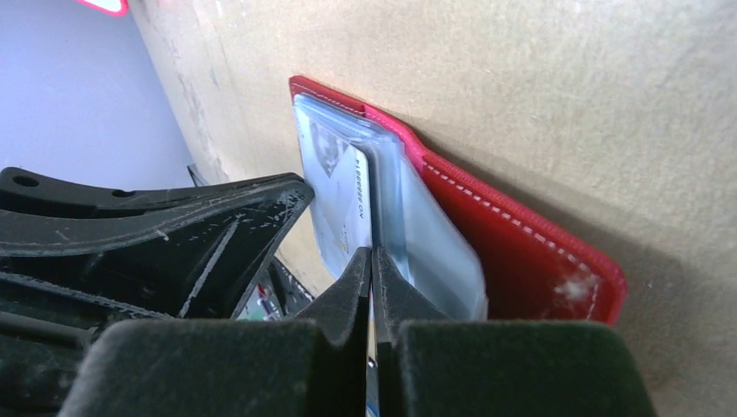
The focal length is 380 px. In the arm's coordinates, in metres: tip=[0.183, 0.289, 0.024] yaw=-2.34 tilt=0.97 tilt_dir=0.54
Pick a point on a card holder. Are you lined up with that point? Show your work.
Card holder: at (554, 280)
Spot straight below the gripper: (402, 237)
Gap right in the picture ≈ 0.064 m
Gap up in the picture ≈ 0.035 m (measured parallel to the ground, though from here the point appears below the landing spot)
Picture right, in the arm's axes = (cos(yaw), sin(yaw)) = (cos(-2.34), sin(-2.34)) = (-0.696, -0.718)
Picture up, in the arm's axes = (-sin(yaw), cos(yaw)) = (0.718, -0.696)
Move = gap right * picture right + gap up * picture up = 0.064 * (-0.696, -0.718) + 0.035 * (0.718, -0.696) = (-0.019, -0.070) m
Target = tip + move = (0.183, 0.289) + (-0.019, -0.070) = (0.164, 0.219) m
Length of the move = sqrt((-0.019)^2 + (-0.070)^2) = 0.073 m
Lined up (within 0.02 m)? 0.073 >= 0.02, so no
